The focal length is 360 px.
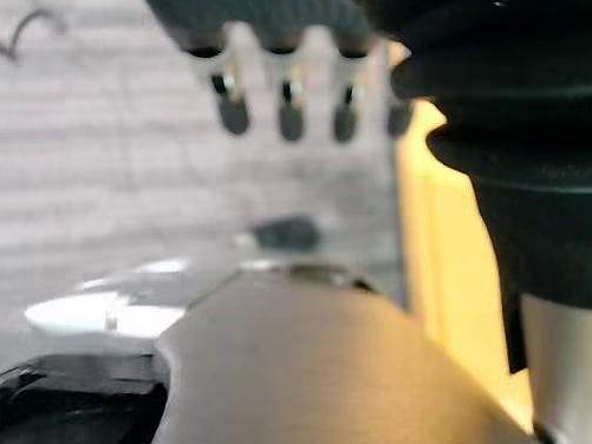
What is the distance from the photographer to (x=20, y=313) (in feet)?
1.755

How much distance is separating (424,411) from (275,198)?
50.7 cm

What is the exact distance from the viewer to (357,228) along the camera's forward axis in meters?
0.591

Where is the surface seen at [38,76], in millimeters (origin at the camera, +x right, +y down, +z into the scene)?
(-393, -223, 548)

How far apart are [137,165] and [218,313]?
0.532 m

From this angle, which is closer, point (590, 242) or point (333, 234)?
point (590, 242)

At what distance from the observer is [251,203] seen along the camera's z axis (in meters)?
0.573

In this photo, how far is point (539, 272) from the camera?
0.082m

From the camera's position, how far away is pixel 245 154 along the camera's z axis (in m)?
0.575

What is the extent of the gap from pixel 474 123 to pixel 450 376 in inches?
2.31

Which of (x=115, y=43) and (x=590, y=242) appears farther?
(x=115, y=43)

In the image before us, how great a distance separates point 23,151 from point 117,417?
1.949 ft

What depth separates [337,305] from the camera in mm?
98

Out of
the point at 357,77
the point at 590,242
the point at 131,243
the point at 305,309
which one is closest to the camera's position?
the point at 590,242

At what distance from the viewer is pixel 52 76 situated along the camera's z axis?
55.0 cm

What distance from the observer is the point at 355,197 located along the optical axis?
23.29 inches

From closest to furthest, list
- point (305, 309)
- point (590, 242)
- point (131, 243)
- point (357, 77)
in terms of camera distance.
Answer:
point (590, 242) < point (305, 309) < point (357, 77) < point (131, 243)

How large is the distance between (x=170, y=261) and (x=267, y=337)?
51.2 cm

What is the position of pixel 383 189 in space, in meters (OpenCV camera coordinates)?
(0.148, -0.055, 0.598)

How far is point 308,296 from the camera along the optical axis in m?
0.099

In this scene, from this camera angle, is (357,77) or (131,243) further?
(131,243)

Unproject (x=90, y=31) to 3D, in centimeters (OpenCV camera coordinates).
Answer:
(-32.2, -30.0, 56.0)

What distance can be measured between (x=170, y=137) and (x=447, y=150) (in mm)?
551
